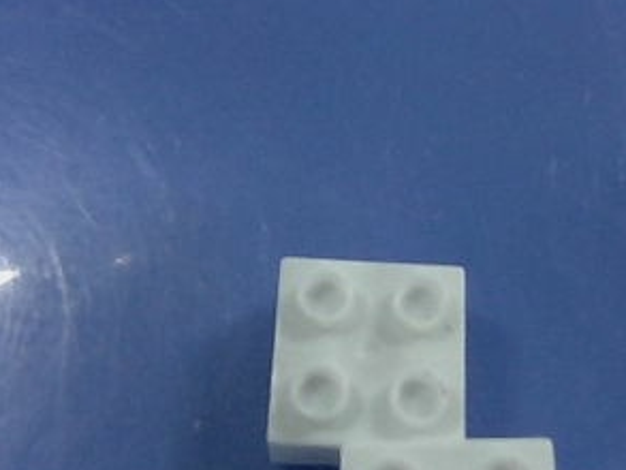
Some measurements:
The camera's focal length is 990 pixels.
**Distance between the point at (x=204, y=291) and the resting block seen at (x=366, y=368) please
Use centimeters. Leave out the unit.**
4.1

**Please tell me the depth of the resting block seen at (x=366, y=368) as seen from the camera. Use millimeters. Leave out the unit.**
166

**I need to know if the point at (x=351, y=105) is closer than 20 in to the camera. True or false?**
True

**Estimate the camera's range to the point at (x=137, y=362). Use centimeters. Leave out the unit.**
18.7

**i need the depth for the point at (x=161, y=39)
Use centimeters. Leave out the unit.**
21.3

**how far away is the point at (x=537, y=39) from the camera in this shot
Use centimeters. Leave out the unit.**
21.3

